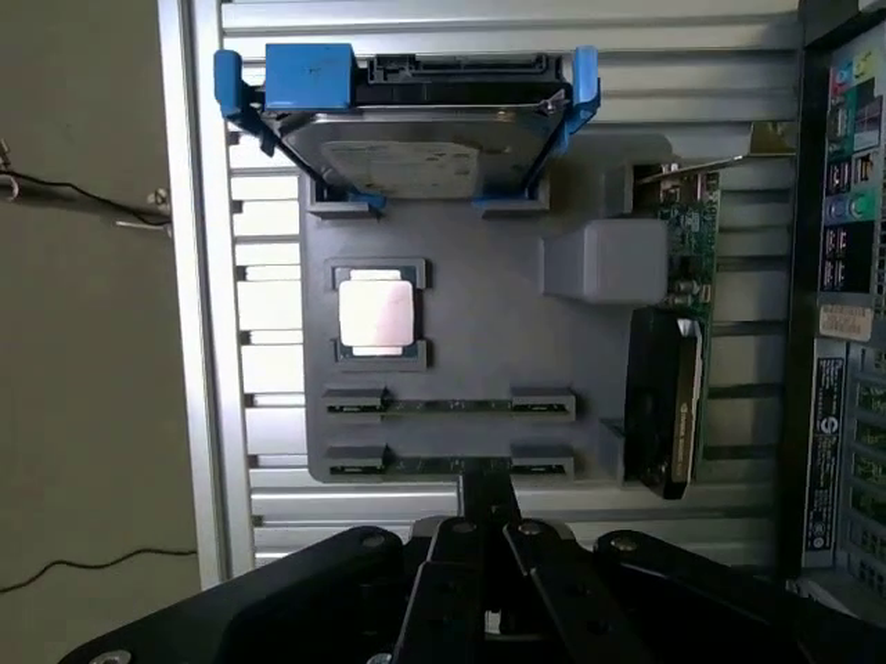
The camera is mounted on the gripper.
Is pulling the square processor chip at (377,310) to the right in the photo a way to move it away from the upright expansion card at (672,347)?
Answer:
no
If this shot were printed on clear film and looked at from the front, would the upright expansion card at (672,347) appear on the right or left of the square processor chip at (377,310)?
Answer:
right
